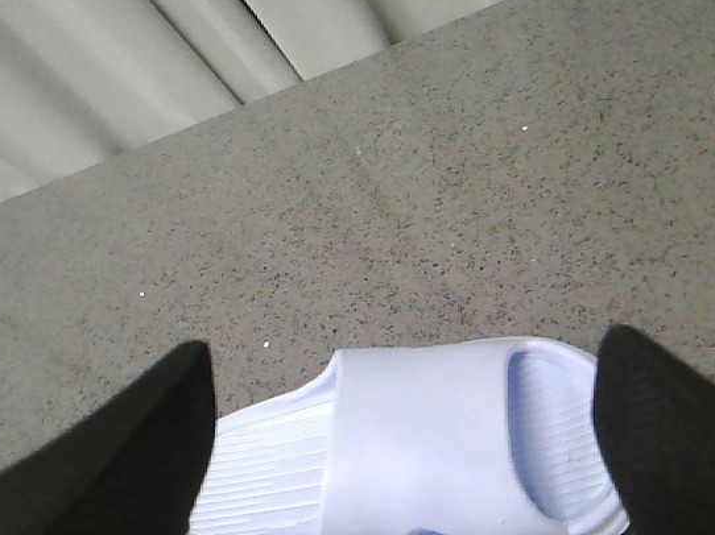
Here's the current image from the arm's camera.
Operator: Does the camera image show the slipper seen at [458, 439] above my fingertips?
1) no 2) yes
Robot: 1) no
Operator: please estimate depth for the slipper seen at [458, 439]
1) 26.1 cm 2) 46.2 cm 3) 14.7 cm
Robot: 1) 26.1 cm
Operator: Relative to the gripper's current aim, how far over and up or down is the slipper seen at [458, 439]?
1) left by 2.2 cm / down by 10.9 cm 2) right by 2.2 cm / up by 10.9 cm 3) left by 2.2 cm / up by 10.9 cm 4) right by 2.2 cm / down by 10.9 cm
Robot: 4) right by 2.2 cm / down by 10.9 cm
